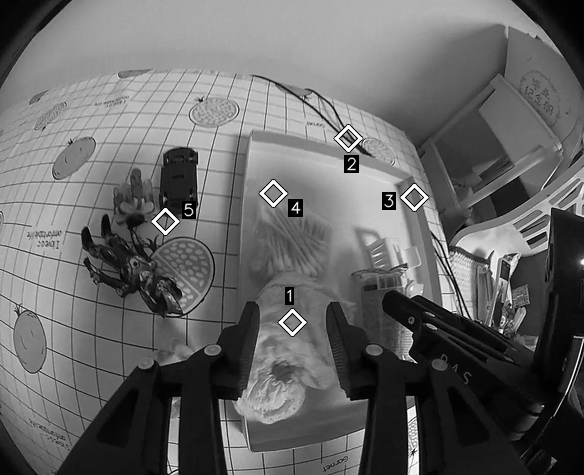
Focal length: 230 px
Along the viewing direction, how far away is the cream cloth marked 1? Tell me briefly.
Close to 0.144 meters.
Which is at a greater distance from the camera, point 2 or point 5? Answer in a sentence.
I think point 2.
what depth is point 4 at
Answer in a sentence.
Its depth is about 0.193 meters.
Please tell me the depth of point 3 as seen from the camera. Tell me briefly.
Close to 0.272 meters.
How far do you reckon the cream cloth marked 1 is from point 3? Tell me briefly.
Around 0.245 meters.
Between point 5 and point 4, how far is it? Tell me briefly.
About 0.102 meters, straight-line.
